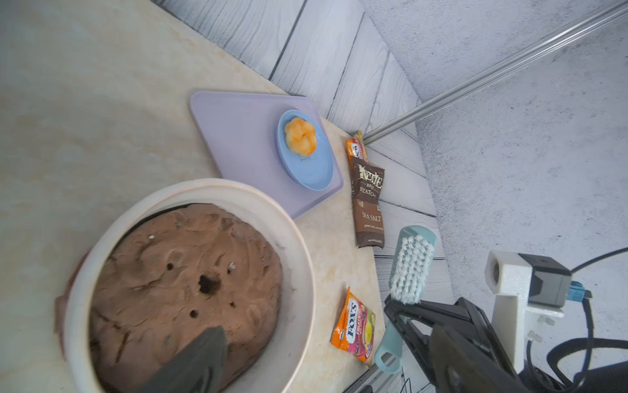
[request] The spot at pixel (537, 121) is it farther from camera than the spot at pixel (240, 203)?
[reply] Yes
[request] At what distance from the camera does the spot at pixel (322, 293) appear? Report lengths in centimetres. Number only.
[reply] 51.8
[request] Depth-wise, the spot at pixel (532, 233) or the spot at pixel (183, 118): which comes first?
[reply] spot at pixel (183, 118)
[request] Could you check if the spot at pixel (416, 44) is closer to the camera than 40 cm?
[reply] No
